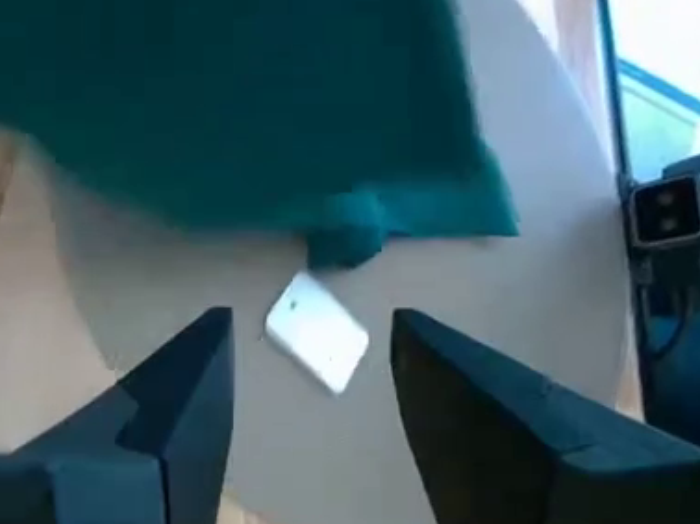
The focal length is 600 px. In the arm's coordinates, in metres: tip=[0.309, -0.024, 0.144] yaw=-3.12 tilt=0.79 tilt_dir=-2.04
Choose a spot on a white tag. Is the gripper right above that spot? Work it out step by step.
White tag: pixel (317, 336)
Where the gripper would land: (133, 394)
Gap right in the picture ≈ 0.086 m
Gap up in the picture ≈ 0.029 m
Picture right, in the arm's axes = (cos(yaw), sin(yaw)) = (cos(-3.12), sin(-3.12)) = (-1.000, -0.022)
Picture up, in the arm's axes = (-sin(yaw), cos(yaw)) = (0.022, -1.000)
Move = gap right * picture right + gap up * picture up = 0.086 * (-1.000, -0.022) + 0.029 * (0.022, -1.000) = (-0.085, -0.031) m
Goal = tip + move = (0.309, -0.024) + (-0.085, -0.031) = (0.224, -0.055) m
Length of the move = sqrt((-0.085)^2 + (-0.031)^2) = 0.090 m
Lined up (within 0.02 m)? 0.090 >= 0.02, so no
